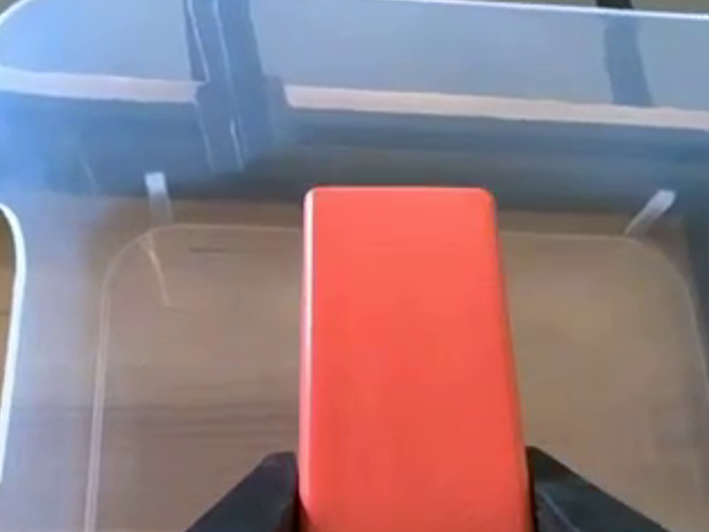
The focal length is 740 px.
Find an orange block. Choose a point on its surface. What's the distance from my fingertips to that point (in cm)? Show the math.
Where the fingertips would meet: at (403, 482), depth ≈ 10.9 cm
Orange block: at (411, 449), depth ≈ 9.4 cm
Ahead = object depth − fingertip depth = 9.4 − 10.9 = -1.5 cm
Right of the fingertips ≈ 0.0 cm
Down from the fingertips ≈ -0.7 cm
Distance = √(ahead² + right² + down²) = √((-1.5)² + 0.0² + (-0.7)²) = 1.7 cm
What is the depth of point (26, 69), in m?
0.145
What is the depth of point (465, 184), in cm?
21.7
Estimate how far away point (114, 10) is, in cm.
14.6
